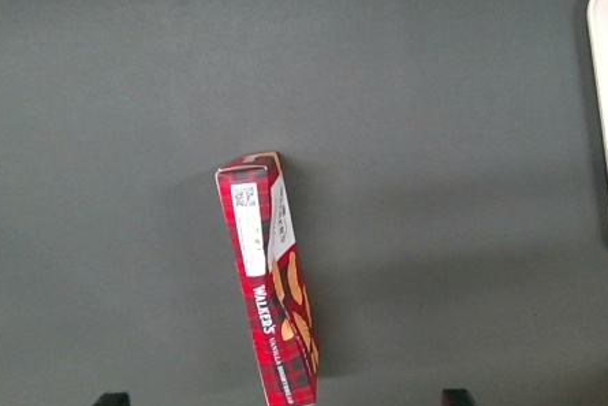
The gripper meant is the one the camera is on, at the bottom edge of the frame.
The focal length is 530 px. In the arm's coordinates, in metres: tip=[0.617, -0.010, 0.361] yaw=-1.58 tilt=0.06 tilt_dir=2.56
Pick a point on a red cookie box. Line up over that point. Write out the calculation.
Red cookie box: pixel (273, 283)
Where the gripper would land: (319, 199)
Offset right in the image ≈ -0.036 m
Offset up in the image ≈ -0.056 m
Image right, in the arm's axes = (cos(yaw), sin(yaw)) = (cos(-1.58), sin(-1.58)) = (-0.009, -1.000)
Image up, in the arm's axes = (-sin(yaw), cos(yaw)) = (1.000, -0.009)
Move = offset right · image right + offset up · image up = -0.036 · (-0.009, -1.000) + (-0.056) · (1.000, -0.009) = (-0.056, 0.037) m
New position = tip + move = (0.617, -0.010) + (-0.056, 0.037) = (0.561, 0.027) m
Length of the move = √((-0.056)² + 0.037²) = 0.067 m
Lined up to begin with (within 0.02 m)? 0.067 ≥ 0.02, so no
